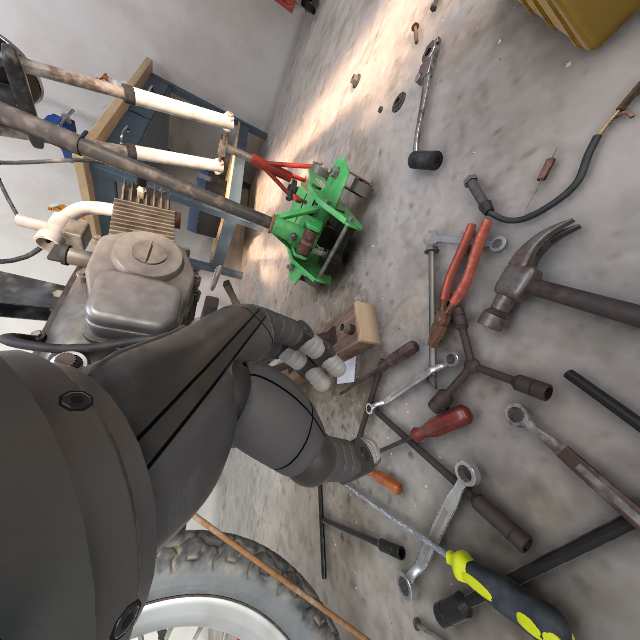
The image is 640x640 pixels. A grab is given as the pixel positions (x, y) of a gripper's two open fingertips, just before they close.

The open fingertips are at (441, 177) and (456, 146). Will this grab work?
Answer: No

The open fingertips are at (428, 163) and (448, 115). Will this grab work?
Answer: No

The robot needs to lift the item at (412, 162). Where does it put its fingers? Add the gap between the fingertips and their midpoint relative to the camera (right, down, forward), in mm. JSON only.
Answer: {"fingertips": [[420, 177], [434, 149]], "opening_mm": 48, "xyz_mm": [191, -278, 466]}

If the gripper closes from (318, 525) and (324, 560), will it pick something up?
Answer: No

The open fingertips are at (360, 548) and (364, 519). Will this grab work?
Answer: Yes

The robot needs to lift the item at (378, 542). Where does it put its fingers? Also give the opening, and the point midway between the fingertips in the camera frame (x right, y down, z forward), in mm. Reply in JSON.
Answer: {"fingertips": [[354, 520], [356, 542]], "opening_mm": 31, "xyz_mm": [62, 369, 457]}

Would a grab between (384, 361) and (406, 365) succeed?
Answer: No

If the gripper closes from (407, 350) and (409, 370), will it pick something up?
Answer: No

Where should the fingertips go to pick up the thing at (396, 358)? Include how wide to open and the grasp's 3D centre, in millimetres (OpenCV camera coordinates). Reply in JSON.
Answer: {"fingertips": [[374, 367], [382, 388]], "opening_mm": 44, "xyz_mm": [106, 105, 476]}

